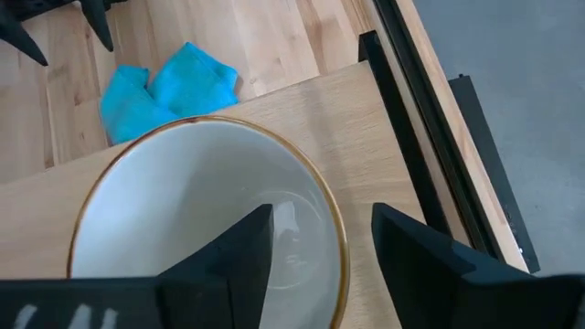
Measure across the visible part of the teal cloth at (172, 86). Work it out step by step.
Real size ~ 18.9 cm
Endpoints: (101, 111), (230, 67)
Size in pixels = sqrt((230 - 101)**2 + (111 - 67)**2) = 136 px
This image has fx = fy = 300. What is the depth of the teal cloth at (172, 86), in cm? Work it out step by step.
Depth = focal length * real size / size in pixels = 300 * 18.9 / 136 = 41.7 cm
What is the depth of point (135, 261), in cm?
11.0
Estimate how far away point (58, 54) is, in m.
0.45
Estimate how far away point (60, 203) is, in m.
0.24
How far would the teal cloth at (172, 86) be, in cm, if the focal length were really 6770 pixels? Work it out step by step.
Depth = focal length * real size / size in pixels = 6770 * 18.9 / 136 = 940.8 cm
